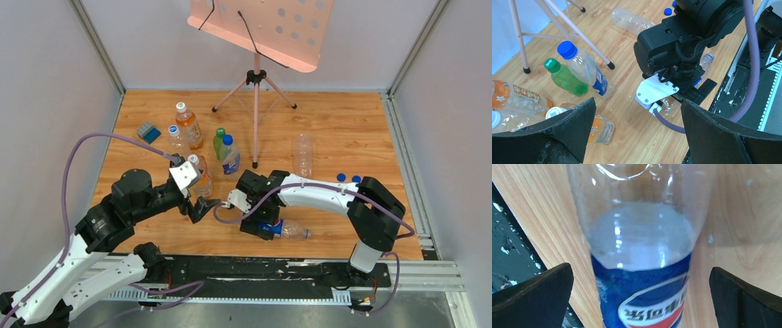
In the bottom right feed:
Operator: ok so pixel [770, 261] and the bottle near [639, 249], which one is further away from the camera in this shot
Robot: pixel [770, 261]
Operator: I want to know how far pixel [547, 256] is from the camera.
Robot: 19.3 cm
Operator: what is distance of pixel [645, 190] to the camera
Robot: 13.4 cm
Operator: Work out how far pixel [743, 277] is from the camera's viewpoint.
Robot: 17.9 cm
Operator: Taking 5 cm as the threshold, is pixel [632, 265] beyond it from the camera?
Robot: yes
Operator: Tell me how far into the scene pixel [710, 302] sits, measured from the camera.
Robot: 20.5 cm
